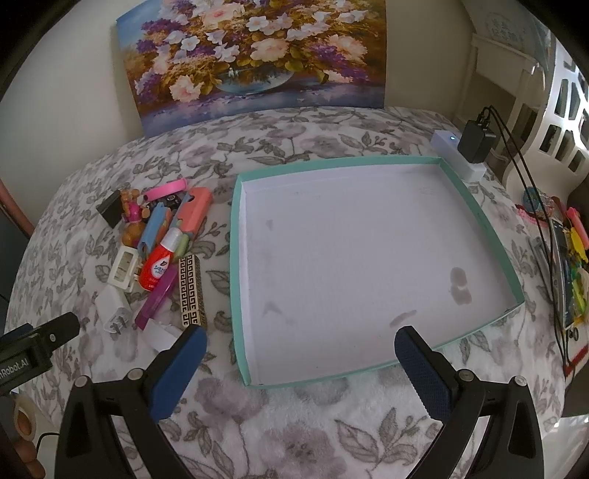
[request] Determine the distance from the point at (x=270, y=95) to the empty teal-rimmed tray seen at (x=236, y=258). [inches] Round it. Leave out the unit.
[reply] 16
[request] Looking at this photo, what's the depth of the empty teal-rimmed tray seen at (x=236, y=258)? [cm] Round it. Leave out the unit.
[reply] 20
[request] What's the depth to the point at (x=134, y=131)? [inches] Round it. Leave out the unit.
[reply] 18
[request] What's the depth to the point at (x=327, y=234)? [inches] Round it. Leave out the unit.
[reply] 9
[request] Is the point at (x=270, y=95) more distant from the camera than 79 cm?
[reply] no
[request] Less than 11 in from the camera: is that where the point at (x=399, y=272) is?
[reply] yes
